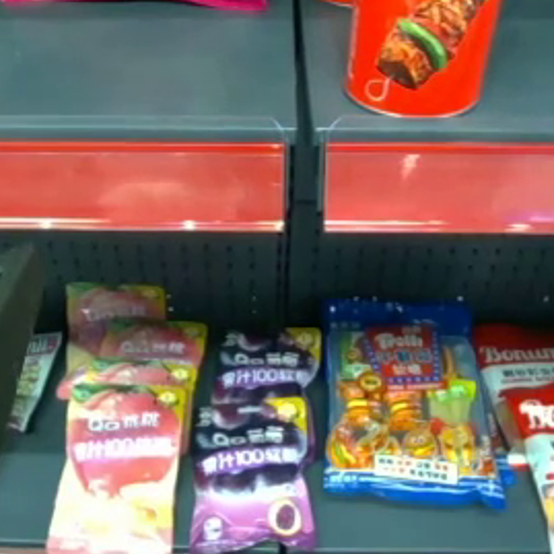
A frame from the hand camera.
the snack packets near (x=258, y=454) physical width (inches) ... 4
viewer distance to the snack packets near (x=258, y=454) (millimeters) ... 634
